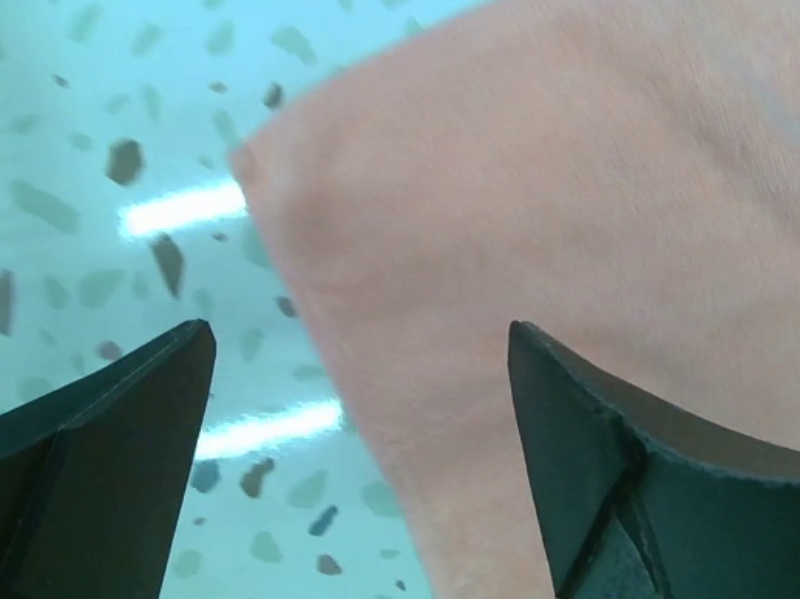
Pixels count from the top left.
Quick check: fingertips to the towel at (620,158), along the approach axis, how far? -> It's 10.2cm.
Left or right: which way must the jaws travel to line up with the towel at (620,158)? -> Easy: right.
